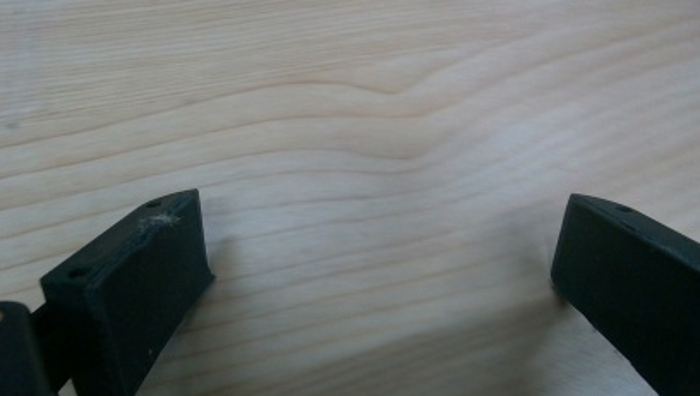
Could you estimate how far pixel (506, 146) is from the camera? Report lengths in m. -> 0.116
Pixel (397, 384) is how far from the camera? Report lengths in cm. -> 8.8
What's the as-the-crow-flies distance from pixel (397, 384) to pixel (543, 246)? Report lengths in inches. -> 2.1
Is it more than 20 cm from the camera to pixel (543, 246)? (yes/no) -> no
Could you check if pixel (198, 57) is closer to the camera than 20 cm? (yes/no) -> yes
